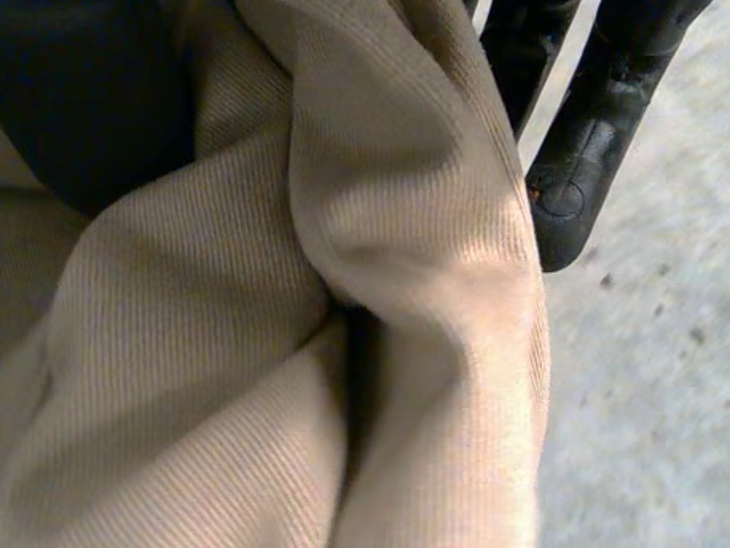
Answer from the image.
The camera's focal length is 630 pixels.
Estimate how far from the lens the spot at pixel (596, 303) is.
18.4 inches.
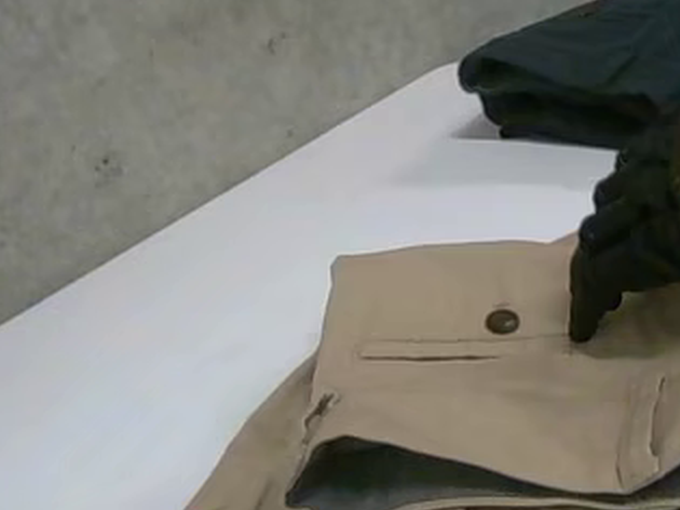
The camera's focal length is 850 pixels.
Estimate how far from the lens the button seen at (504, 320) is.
14.8 inches.
